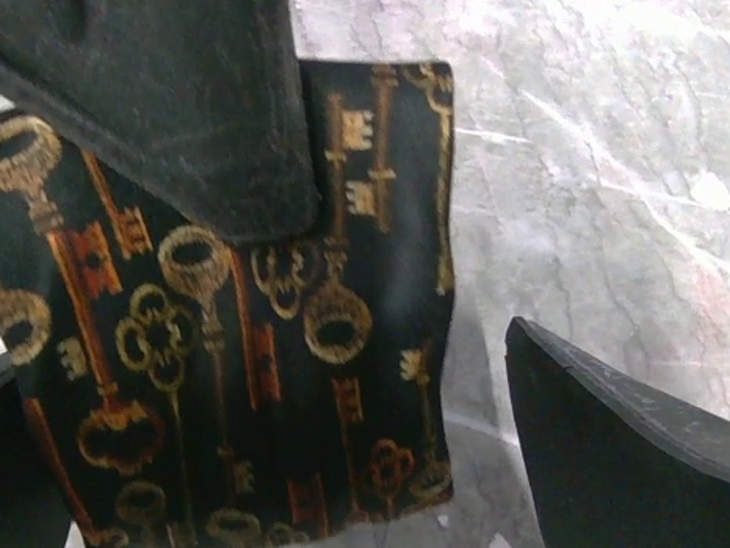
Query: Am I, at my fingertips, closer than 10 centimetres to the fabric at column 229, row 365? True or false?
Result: True
